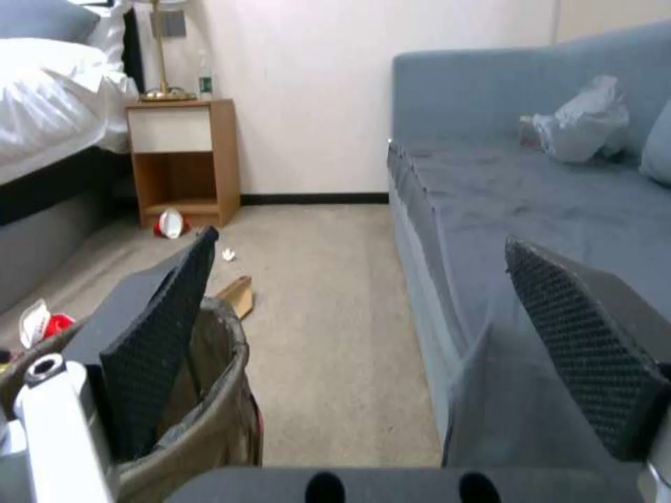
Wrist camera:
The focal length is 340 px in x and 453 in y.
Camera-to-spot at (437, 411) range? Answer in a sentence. The distance from the camera to the spot at (437, 411) is 0.59 m.
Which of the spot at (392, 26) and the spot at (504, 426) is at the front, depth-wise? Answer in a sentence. Looking at the spot at (392, 26) and the spot at (504, 426), the camera sits closer to the spot at (504, 426).
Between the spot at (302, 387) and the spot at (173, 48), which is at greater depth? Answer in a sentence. Of the spot at (302, 387) and the spot at (173, 48), the more distant from the viewpoint is the spot at (173, 48).
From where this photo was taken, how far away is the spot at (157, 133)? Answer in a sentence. In this image, the depth of the spot at (157, 133) is roughly 1.37 m.
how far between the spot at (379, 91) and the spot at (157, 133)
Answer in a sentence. In the real scene, the spot at (379, 91) and the spot at (157, 133) are separated by 0.97 m, point to point.
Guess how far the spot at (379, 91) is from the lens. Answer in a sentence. The range from the camera to the spot at (379, 91) is 1.56 m.
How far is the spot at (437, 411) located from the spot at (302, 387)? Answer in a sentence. As the crow flies, the spot at (437, 411) to the spot at (302, 387) is 0.28 m.
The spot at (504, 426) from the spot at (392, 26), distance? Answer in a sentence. The spot at (504, 426) and the spot at (392, 26) sit about 1.44 m from each other.
